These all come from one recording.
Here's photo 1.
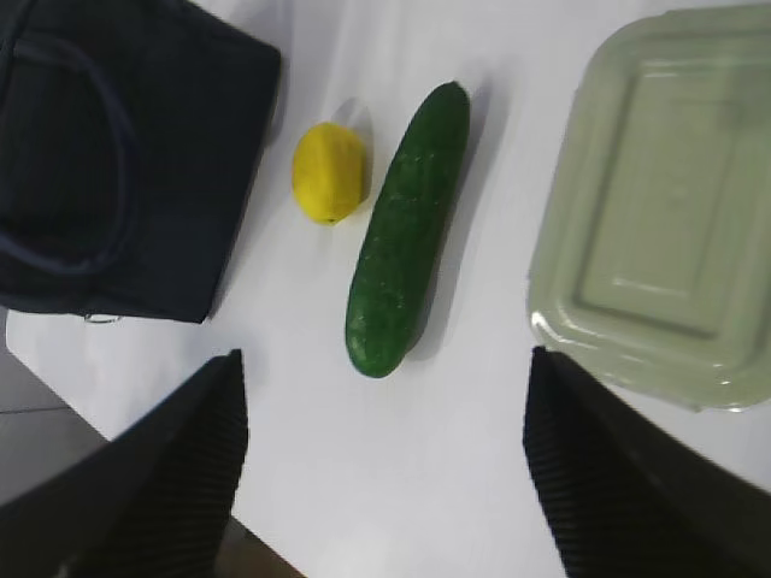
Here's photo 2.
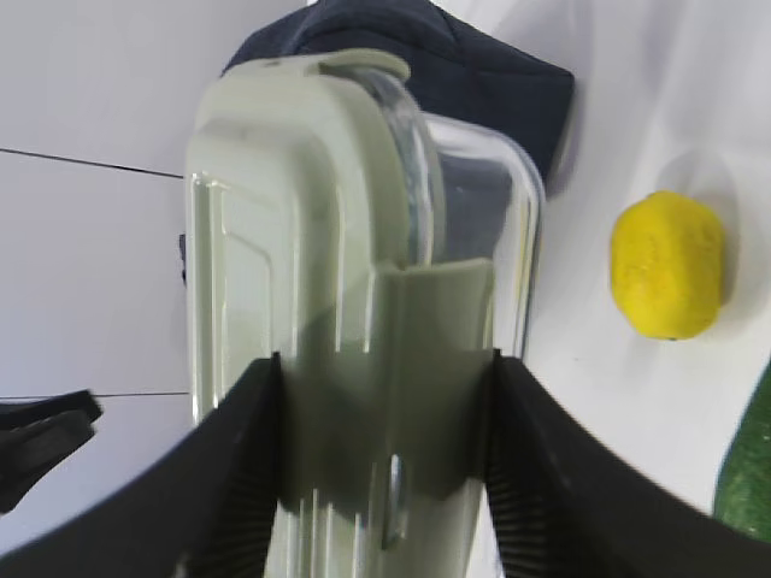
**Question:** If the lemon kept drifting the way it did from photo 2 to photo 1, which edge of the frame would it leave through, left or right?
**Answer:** Left

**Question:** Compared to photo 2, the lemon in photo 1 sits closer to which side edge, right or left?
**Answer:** Left

